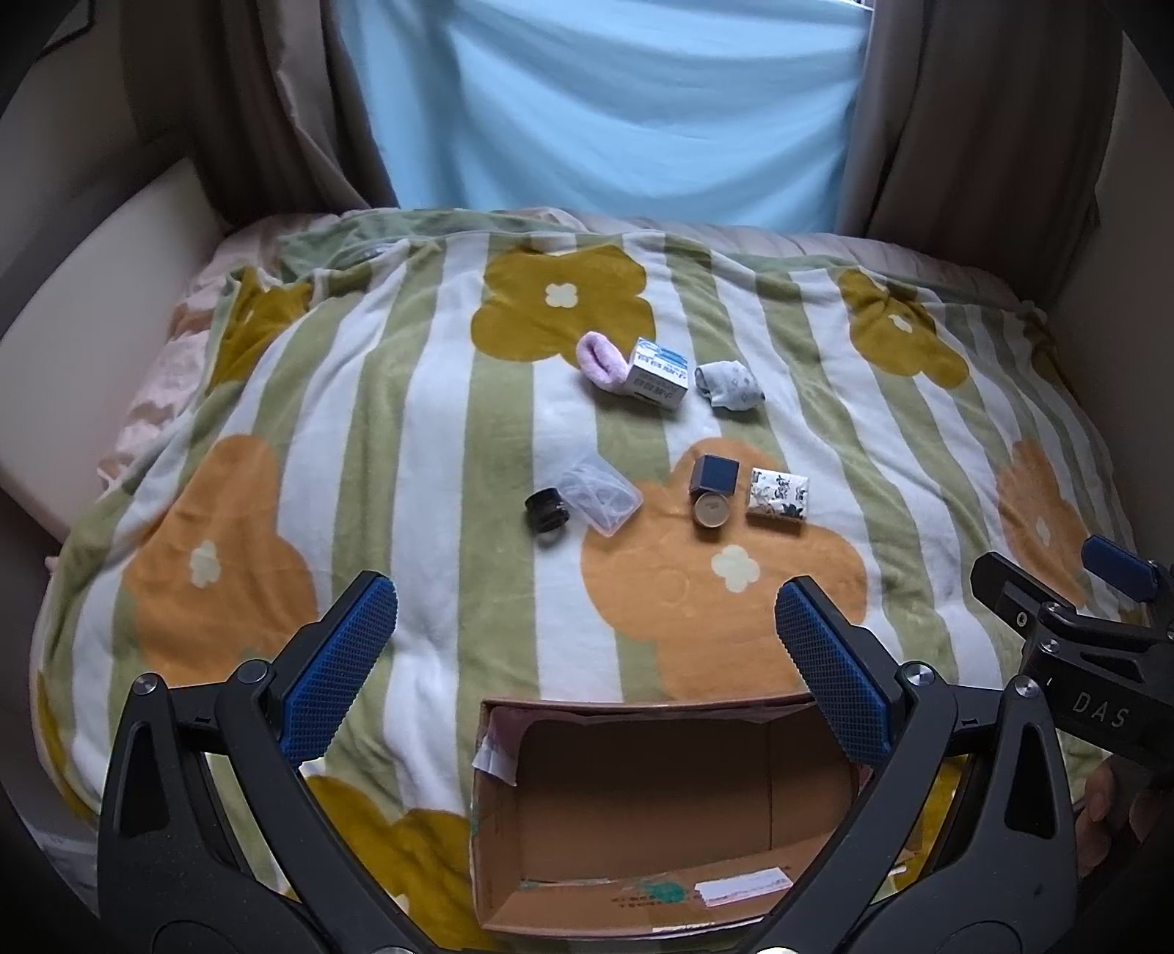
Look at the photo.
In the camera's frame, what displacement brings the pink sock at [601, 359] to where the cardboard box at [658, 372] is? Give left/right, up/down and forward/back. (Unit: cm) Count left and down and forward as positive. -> -6.0, 1.8, -2.1
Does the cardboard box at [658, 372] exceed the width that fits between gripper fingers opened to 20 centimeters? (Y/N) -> N
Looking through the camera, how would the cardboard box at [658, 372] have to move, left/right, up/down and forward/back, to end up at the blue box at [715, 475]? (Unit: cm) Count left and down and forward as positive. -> -4.8, 10.6, -5.0
